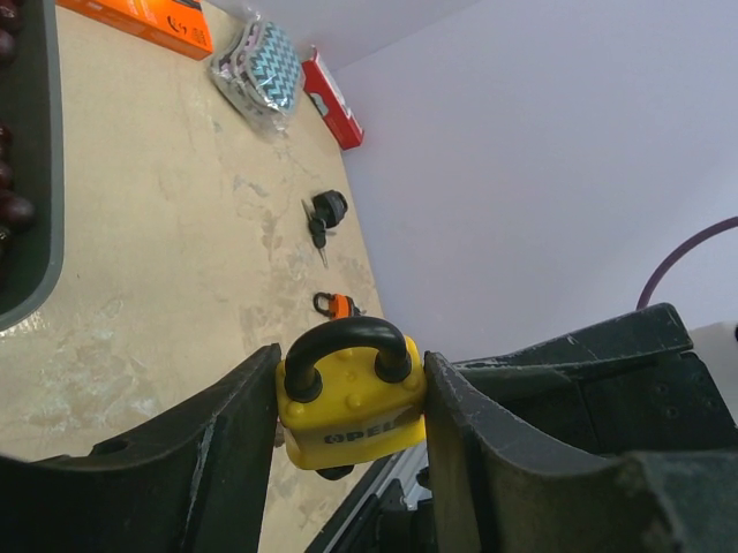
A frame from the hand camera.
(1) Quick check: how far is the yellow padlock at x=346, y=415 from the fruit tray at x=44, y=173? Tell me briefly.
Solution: Best guess: 292 millimeters.
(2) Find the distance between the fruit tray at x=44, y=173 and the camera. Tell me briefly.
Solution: Around 296 millimeters.
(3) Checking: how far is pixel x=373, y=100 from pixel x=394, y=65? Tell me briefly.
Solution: ~77 millimeters
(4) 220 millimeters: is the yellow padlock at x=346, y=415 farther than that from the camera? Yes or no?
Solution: No.
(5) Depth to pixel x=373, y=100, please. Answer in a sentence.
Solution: I'd say 878 millimeters.
